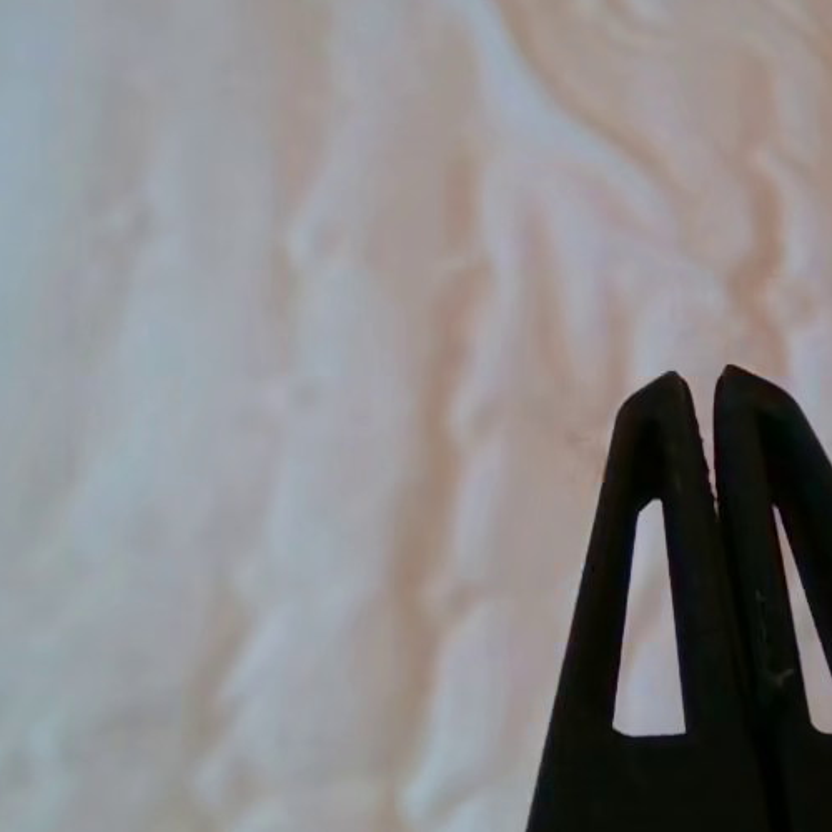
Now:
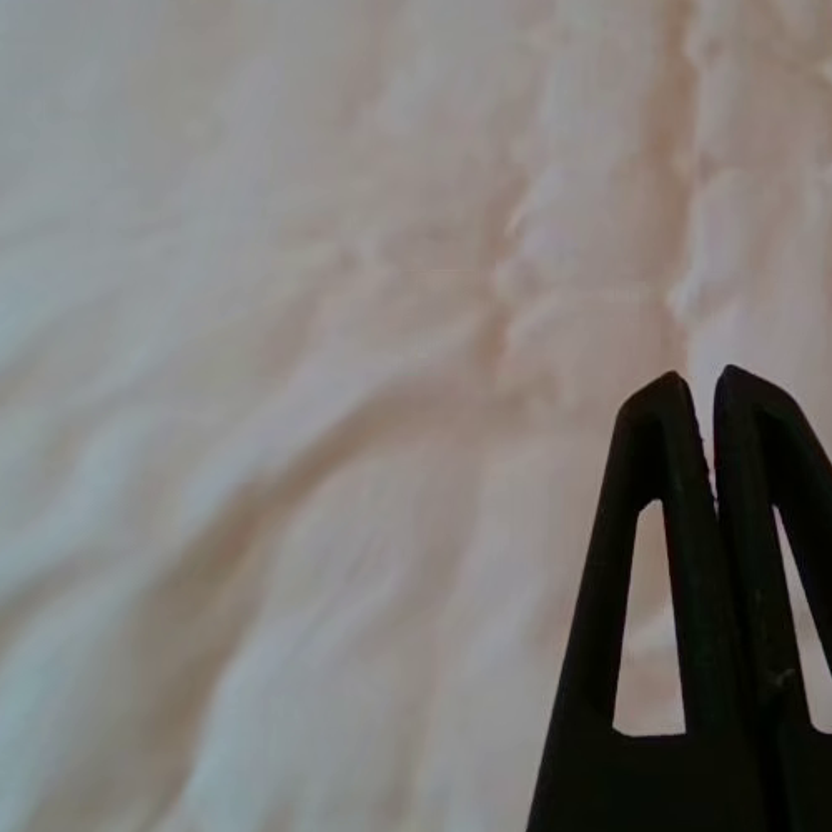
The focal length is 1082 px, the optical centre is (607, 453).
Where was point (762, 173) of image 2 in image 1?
[524, 615]
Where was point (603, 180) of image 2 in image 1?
[337, 630]
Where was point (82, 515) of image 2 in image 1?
out of view
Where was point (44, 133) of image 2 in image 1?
out of view
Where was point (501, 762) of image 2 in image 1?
out of view
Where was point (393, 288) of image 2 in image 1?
[71, 808]
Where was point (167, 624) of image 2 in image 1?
out of view
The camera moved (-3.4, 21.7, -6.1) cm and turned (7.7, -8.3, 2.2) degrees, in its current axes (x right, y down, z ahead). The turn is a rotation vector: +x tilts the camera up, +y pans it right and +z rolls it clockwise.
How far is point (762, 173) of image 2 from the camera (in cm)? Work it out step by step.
Match in image 1: (524, 615)
Lens distortion: small
Corrected for the turn = (524, 615) rotated by (-7.7, 8.3, -2.2) degrees = (690, 768)
Parallax in y = 768 − 173 = 595 px
Pixels from centre = 768 − 453 = 315 px
Depth = (focal length × move down − pixels from centre × move ahead) / parallax = (1082 × 21.7 − 315 × (-6.1)) / 595 = (23479.4 − (-1921.5)) / 595 = 25400.9 / 595 = 42.7 cm
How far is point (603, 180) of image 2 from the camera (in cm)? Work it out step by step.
Match in image 1: (337, 630)
Lens distortion: small
Corrected for the turn = (337, 630) rotated by (-7.7, 8.3, -2.2) degrees = (503, 785)
Parallax in y = 785 − 180 = 605 px
Pixels from centre = 785 − 453 = 332 px
Depth = (focal length × move down − pixels from centre × move ahead) / parallax = (1082 × 21.7 − 332 × (-6.1)) / 605 = (23479.4 − (-2025.2)) / 605 = 25504.6 / 605 = 42.2 cm
